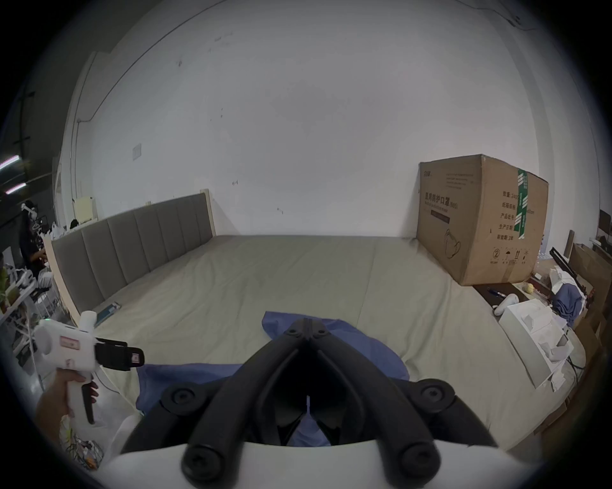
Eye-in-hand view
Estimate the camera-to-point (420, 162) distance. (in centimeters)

~91.1 centimeters

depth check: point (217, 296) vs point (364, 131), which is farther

point (364, 131)

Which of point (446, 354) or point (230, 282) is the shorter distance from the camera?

point (446, 354)

